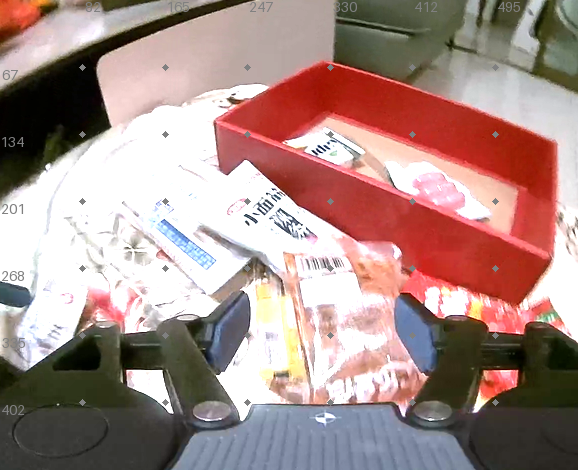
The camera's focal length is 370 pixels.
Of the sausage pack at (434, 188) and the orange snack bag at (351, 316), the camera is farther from the sausage pack.
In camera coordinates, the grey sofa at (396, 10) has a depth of 30 inches.
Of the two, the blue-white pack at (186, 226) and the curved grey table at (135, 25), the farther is the curved grey table.
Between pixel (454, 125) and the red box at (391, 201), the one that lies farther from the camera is pixel (454, 125).
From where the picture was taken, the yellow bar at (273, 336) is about 10 inches away.
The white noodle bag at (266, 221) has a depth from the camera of 11 inches.
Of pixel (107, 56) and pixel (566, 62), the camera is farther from pixel (566, 62).
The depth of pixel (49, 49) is 14 inches.
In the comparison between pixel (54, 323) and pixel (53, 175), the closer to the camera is pixel (54, 323).
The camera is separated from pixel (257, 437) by 2 inches.
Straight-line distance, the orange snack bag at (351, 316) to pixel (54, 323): 9 inches.
